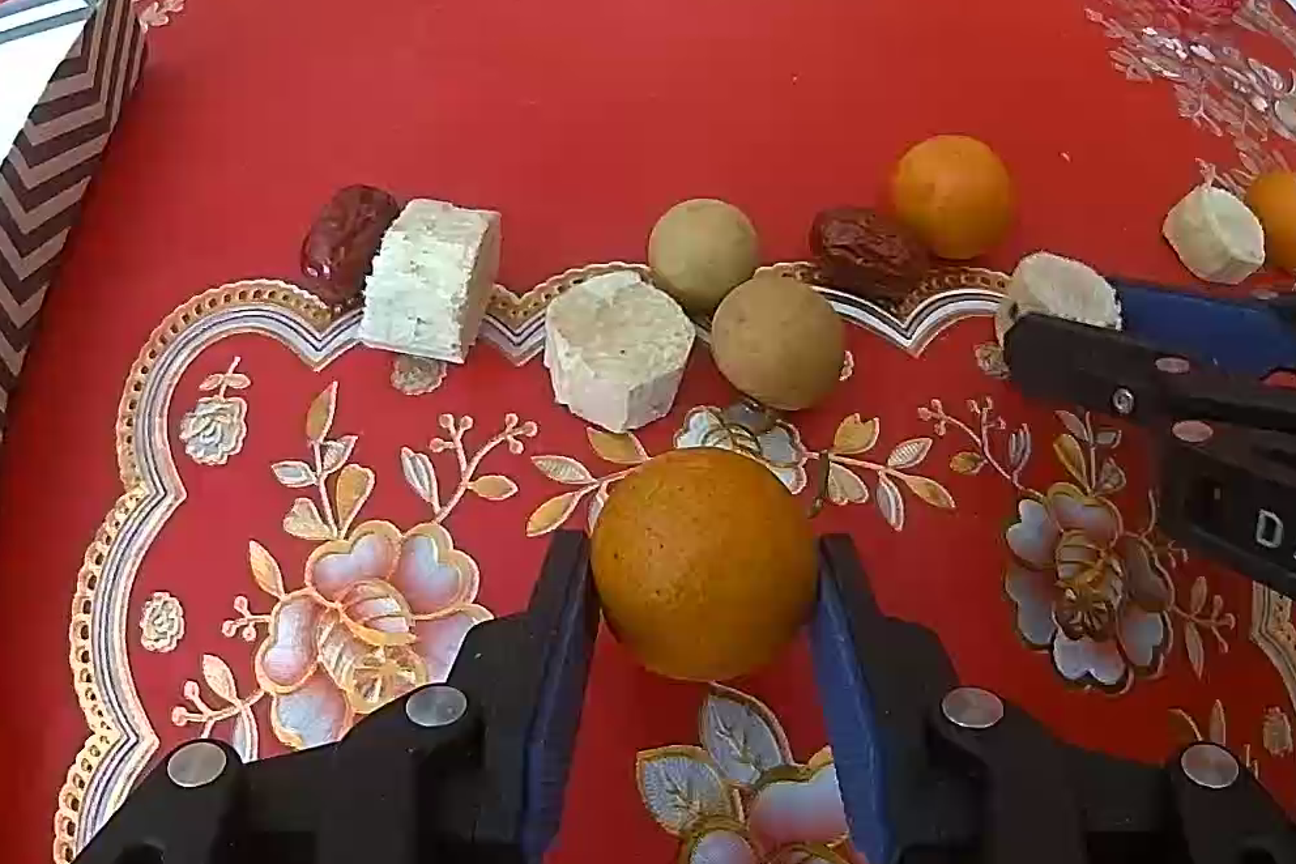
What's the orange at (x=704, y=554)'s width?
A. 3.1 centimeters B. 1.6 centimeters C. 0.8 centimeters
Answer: A
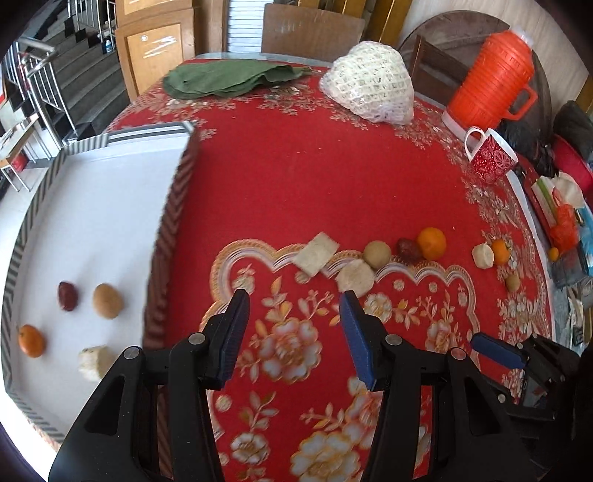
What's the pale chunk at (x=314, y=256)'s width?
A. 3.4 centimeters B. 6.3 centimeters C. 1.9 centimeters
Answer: C
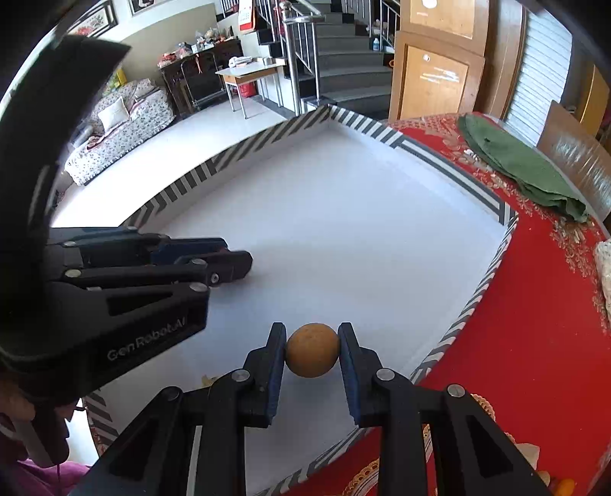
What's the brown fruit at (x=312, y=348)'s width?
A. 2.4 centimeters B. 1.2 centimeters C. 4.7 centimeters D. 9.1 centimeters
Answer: A
